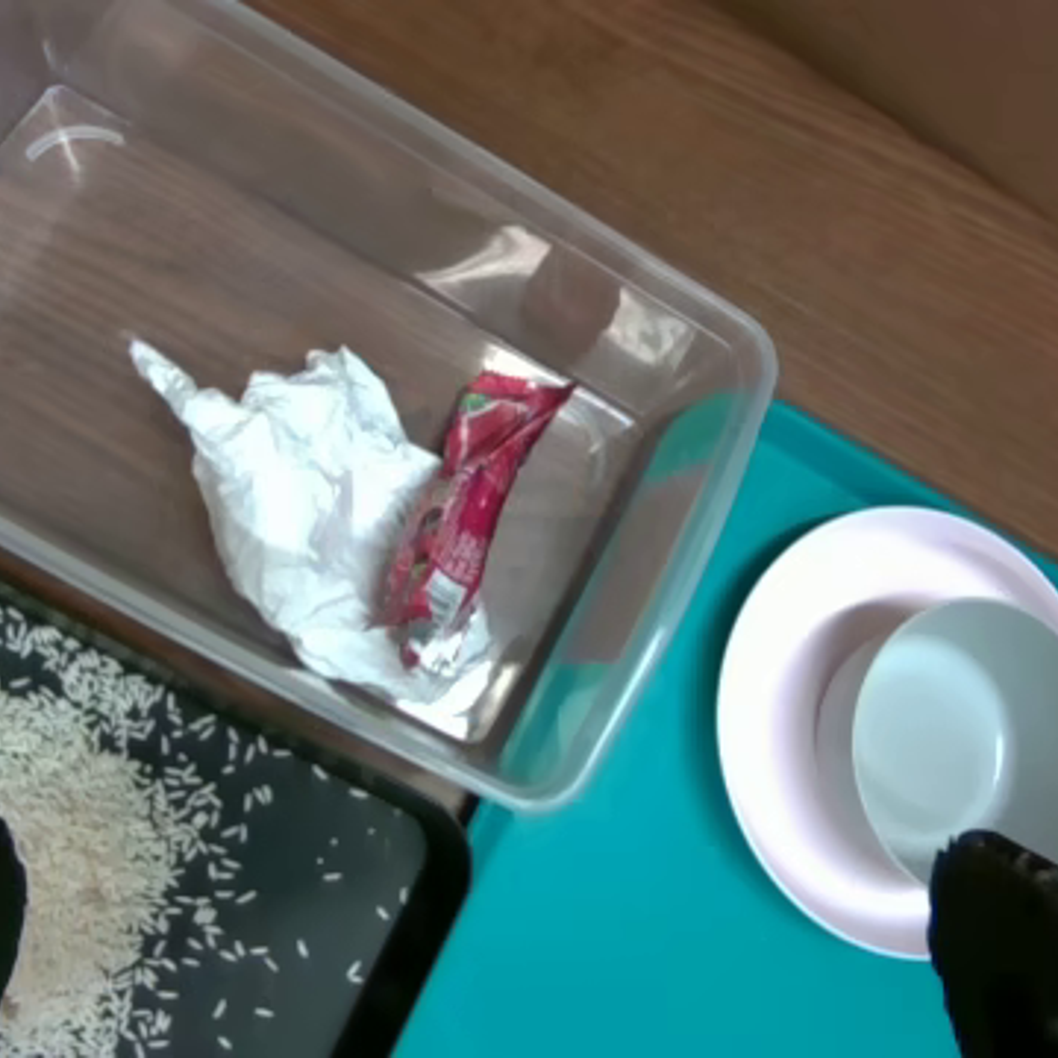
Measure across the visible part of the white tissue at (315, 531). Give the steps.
Real size ≈ 8.2 cm
Edges: (226, 571), (425, 483)
Apparent size = sqrt((425 - 226)^2 + (571 - 483)^2) = 218 px
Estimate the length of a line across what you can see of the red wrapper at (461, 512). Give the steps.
Real size ≈ 2.9 cm
Edges: (424, 497), (495, 527)
Apparent size = sqrt((495 - 424)^2 + (527 - 497)^2) = 77 px
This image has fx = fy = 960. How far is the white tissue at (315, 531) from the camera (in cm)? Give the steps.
Depth = focal length * real size / apparent size = 960 * 8.2 / 218 = 36.1 cm
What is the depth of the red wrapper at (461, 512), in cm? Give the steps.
Depth = focal length * real size / apparent size = 960 * 2.9 / 77 = 36.2 cm
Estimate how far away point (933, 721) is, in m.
0.421
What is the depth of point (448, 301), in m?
0.405
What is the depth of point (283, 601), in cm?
34.3
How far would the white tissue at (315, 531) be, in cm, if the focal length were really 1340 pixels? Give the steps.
Depth = focal length * real size / apparent size = 1340 * 8.2 / 218 = 50.4 cm
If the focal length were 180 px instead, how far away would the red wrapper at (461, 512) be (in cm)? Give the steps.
Depth = focal length * real size / apparent size = 180 * 2.9 / 77 = 6.8 cm
